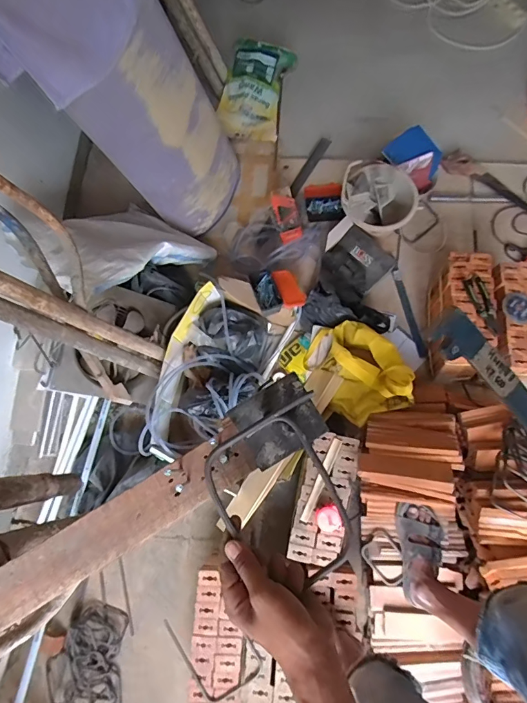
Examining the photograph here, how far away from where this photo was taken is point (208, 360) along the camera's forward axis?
1303mm

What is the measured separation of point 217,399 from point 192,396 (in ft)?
0.30

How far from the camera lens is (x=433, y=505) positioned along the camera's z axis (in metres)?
1.09

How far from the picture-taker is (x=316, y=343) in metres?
1.37

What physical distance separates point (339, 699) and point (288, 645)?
54mm

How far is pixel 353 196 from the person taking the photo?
4.407 feet

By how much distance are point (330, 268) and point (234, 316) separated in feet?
1.31

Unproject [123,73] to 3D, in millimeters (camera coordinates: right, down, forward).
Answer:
(-349, -691, 1033)

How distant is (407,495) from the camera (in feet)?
3.56

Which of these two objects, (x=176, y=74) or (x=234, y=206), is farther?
(x=234, y=206)

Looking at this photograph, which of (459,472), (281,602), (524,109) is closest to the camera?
(281,602)

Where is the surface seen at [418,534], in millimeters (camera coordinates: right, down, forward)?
(403, 476, 1077)

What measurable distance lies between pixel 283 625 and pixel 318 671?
0.138 feet

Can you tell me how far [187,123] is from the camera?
1.25 meters

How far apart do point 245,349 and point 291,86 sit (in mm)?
1167

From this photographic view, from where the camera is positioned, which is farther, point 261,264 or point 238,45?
point 238,45

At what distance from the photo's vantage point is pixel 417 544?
41.53 inches

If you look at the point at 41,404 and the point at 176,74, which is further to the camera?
the point at 41,404

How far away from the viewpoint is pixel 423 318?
56.03 inches

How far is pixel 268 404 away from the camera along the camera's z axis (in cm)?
47.4

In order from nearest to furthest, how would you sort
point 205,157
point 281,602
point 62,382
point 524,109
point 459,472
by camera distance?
point 281,602 < point 459,472 < point 62,382 < point 205,157 < point 524,109

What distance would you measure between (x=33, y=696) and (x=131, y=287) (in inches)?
49.60

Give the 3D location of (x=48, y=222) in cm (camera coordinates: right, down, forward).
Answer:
(-45.9, -27.6, 88.6)
